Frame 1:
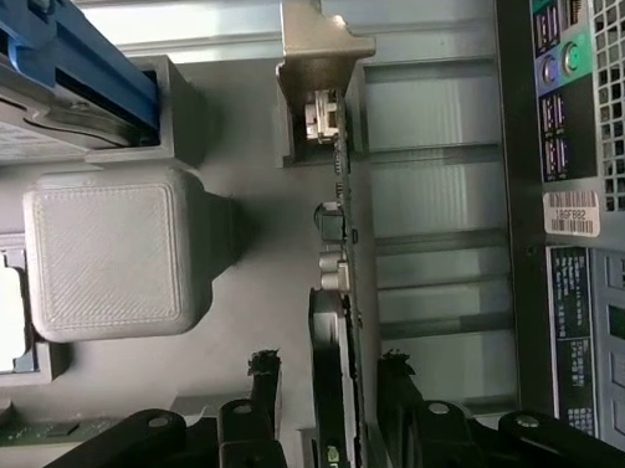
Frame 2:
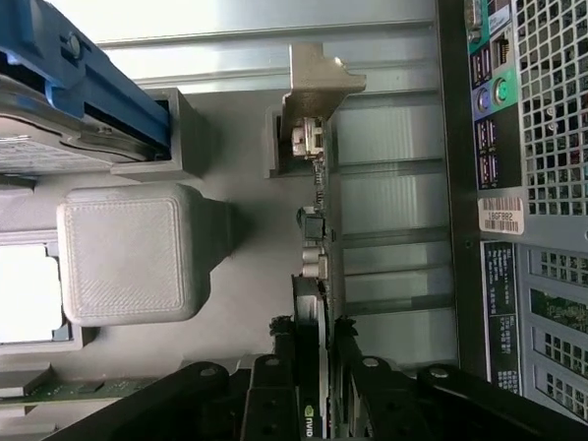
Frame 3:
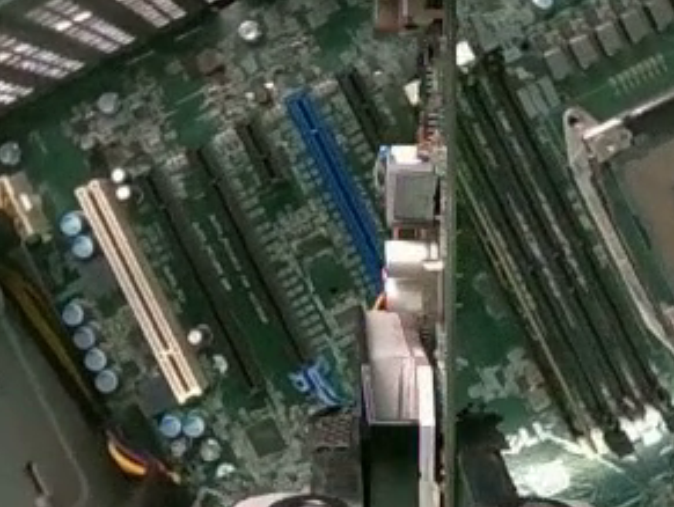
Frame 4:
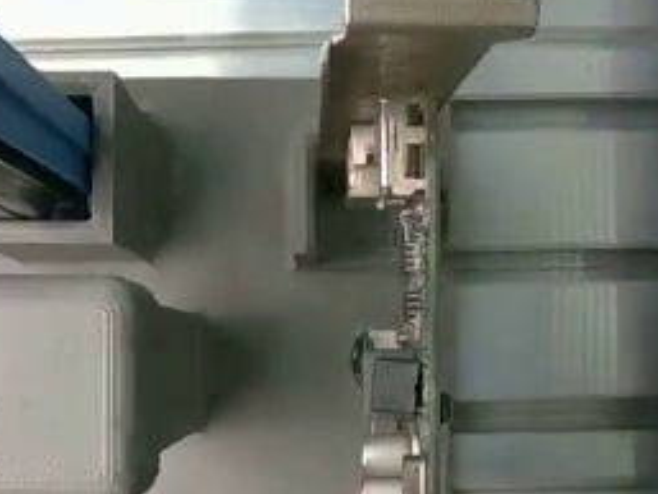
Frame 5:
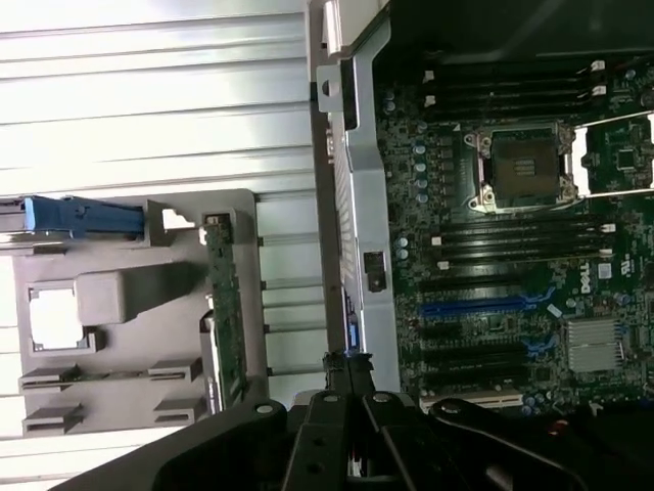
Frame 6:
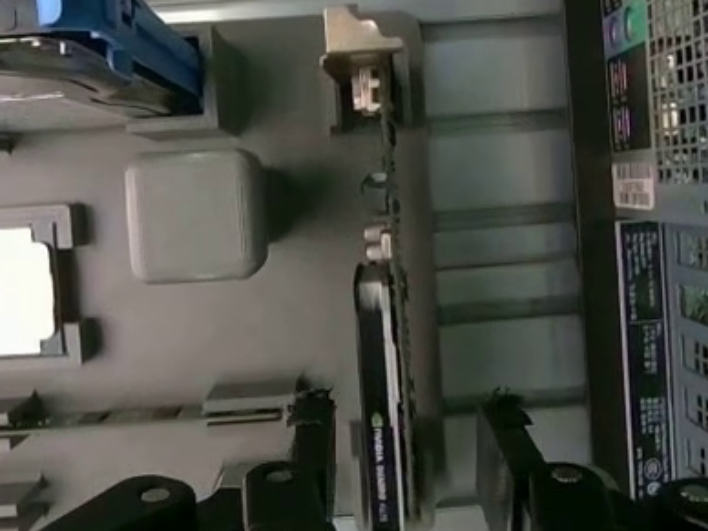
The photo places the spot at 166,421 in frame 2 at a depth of 86 millimetres.
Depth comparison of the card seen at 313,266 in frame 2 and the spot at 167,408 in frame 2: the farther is the card seen at 313,266 in frame 2.
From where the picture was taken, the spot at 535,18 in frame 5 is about 280 millimetres away.
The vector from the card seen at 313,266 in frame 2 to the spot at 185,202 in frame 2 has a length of 78 millimetres.
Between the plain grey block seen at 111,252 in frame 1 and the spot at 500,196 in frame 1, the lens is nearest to the plain grey block seen at 111,252 in frame 1.
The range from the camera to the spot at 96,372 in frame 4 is 119 millimetres.
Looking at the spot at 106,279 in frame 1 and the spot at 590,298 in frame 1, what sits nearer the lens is the spot at 106,279 in frame 1.
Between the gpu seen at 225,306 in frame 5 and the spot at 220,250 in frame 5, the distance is 42 millimetres.
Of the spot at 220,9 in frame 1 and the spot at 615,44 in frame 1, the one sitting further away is the spot at 220,9 in frame 1.
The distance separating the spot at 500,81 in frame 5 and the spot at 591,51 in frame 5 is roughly 80 millimetres.
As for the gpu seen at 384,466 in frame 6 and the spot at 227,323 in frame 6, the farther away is the spot at 227,323 in frame 6.
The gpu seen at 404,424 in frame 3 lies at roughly 144 millimetres from the camera.
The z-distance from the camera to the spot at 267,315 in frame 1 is 221 millimetres.
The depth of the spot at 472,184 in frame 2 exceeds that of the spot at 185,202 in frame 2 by 130 millimetres.
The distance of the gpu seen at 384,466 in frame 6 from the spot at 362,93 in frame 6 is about 117 millimetres.
